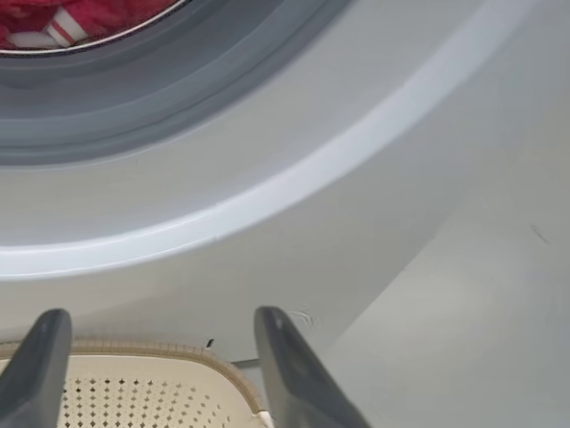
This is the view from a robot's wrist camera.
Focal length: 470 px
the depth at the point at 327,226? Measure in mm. Relative to the camera, the point at 327,226 sits at a depth of 328 mm.
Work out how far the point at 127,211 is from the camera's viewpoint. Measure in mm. The camera sees the point at 127,211 at a depth of 263 mm.
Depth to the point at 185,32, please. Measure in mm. Relative to the camera, the point at 185,32 sits at a depth of 234 mm.
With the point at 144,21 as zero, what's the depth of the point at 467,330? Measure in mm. From the viewpoint, the point at 467,330 is farther than the point at 144,21 by approximately 372 mm.
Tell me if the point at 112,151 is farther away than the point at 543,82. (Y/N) N
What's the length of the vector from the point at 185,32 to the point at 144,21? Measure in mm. The real-world distance between the point at 185,32 and the point at 144,21 is approximately 37 mm.
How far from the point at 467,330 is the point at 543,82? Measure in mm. The distance separating the point at 543,82 and the point at 467,330 is roughly 403 mm.
